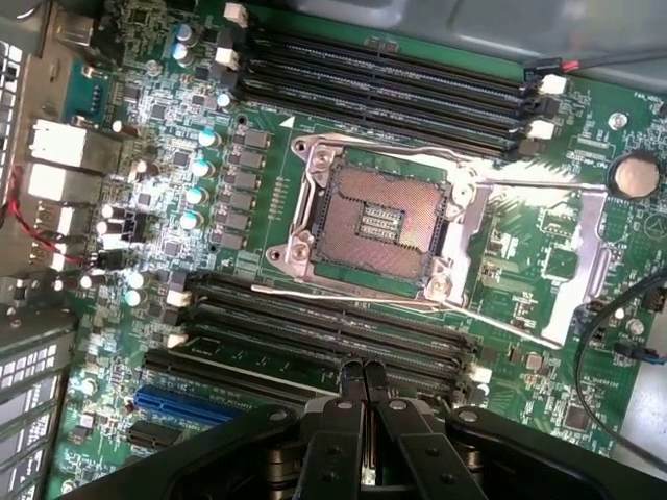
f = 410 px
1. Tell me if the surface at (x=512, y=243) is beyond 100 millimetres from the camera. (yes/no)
yes
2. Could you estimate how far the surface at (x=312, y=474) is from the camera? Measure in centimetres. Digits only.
7.5
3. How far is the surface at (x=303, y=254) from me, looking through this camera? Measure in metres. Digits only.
0.199
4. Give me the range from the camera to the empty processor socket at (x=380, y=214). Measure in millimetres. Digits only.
202
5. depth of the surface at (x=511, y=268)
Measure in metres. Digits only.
0.201
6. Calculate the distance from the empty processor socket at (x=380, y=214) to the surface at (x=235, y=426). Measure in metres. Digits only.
0.131
